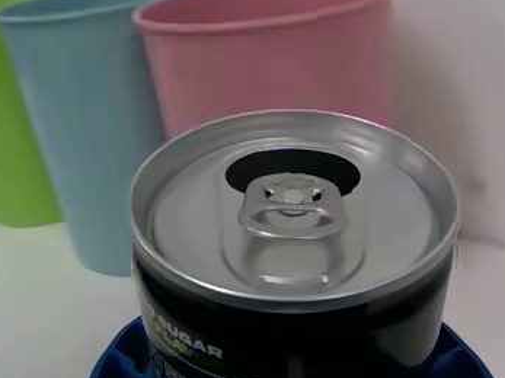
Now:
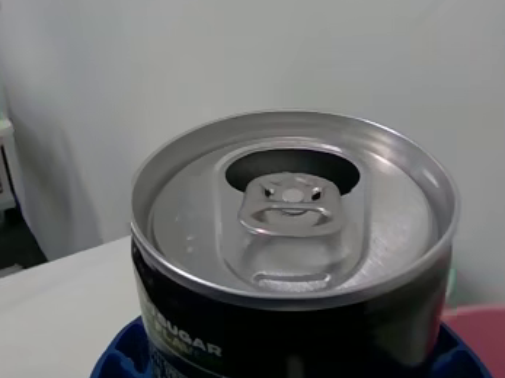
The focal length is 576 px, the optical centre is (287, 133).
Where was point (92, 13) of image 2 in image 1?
out of view
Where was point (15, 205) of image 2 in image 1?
out of view
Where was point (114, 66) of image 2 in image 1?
out of view
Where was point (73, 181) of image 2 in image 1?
out of view
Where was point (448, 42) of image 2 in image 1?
out of view
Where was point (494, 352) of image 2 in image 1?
[232, 14]
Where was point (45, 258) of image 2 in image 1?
out of view
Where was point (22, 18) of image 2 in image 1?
out of view
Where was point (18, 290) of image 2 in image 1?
out of view
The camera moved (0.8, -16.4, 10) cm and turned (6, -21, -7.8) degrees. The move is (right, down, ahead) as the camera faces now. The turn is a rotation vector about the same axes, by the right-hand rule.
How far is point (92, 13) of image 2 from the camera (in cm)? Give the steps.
In image 1: out of view, so can't triangulate
Estimated depth ≈ 109.5 cm
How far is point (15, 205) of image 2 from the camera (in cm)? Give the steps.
In image 1: out of view, so can't triangulate
Estimated depth ≈ 335.6 cm
